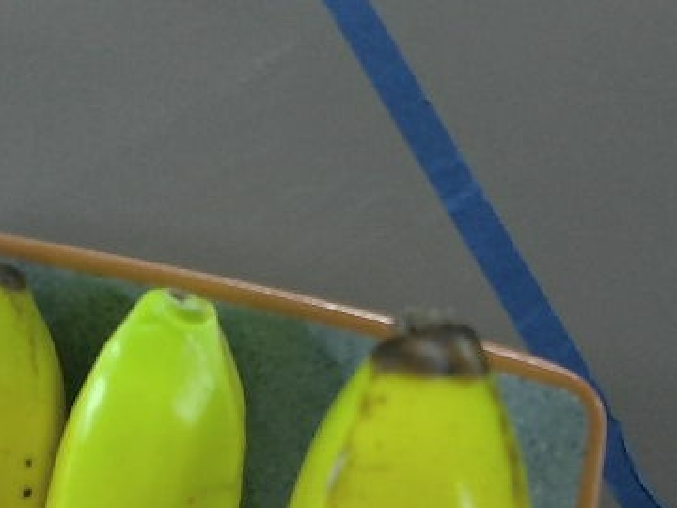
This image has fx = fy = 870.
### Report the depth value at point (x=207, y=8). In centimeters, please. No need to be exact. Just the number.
23

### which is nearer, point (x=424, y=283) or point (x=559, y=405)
point (x=559, y=405)

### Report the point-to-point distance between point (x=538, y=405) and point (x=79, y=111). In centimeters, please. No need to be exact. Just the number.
14

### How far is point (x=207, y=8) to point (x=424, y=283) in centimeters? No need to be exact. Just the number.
9

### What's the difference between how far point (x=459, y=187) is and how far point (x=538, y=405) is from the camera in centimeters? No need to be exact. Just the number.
6

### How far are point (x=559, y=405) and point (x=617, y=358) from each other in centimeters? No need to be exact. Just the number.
7

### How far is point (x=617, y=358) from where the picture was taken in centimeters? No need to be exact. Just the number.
22

